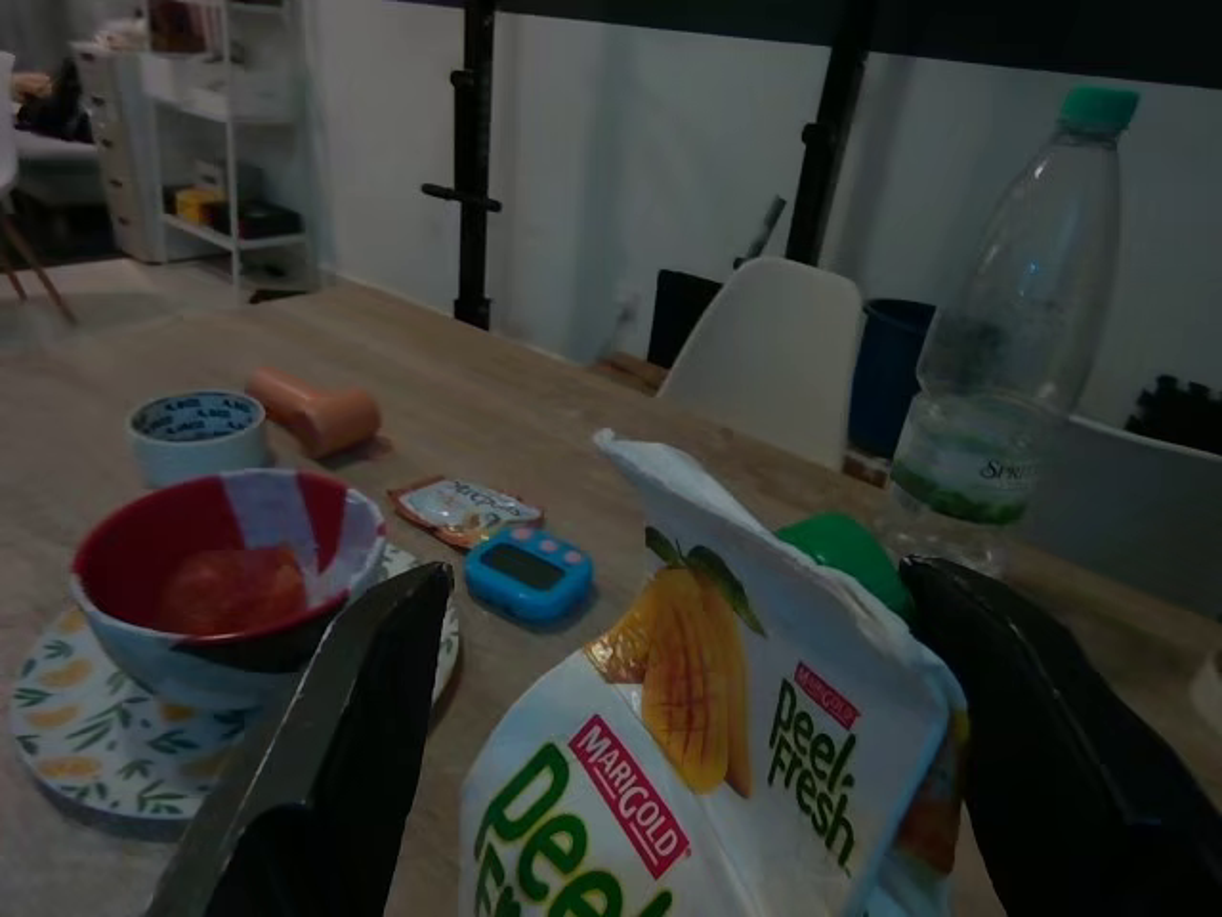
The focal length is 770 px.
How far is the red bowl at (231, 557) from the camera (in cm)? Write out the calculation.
Real size: about 12.4 cm
Edge pixels: (132, 674), (304, 472)
Size in pixels = sqrt((304 - 132)^2 + (674 - 472)^2) = 265 px
Depth = focal length * real size / size in pixels = 770 * 12.4 / 265 = 36.0 cm
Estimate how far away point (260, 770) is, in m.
0.066
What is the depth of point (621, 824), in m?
0.109
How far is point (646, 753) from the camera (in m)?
0.105
